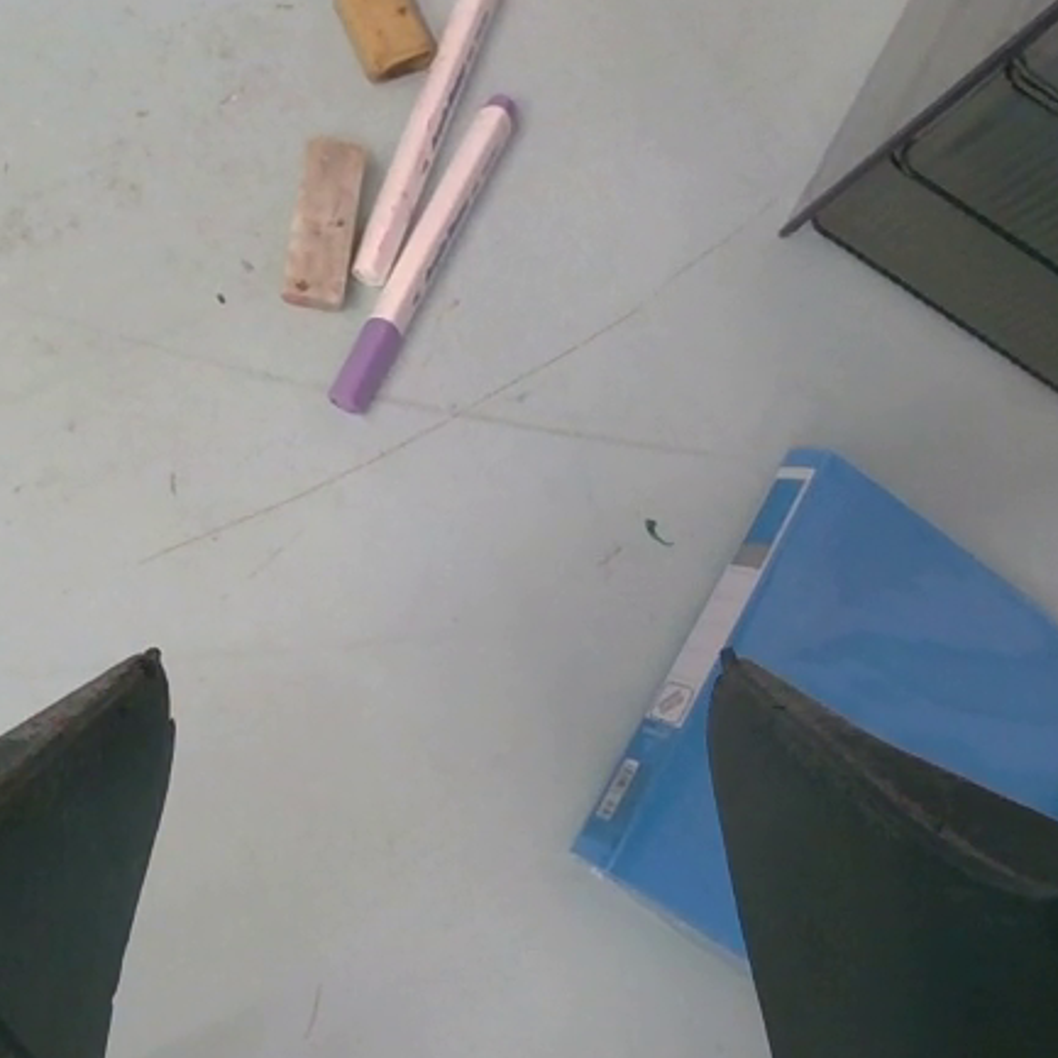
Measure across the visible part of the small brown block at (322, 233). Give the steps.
Actual size ≈ 5.7 cm
Endpoints: (311, 307), (337, 141)
Size in pixels = √((337 − 311)² + (307 − 141)²) = 168 px
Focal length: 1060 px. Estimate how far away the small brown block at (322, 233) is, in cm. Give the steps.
Depth = focal length × actual size / size in pixels = 1060 × 5.7 / 168 = 36.0 cm
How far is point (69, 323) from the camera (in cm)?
33.1
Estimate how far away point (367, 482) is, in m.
0.34
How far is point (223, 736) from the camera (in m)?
0.33
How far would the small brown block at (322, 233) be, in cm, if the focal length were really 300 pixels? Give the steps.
Depth = focal length × actual size / size in pixels = 300 × 5.7 / 168 = 10.2 cm
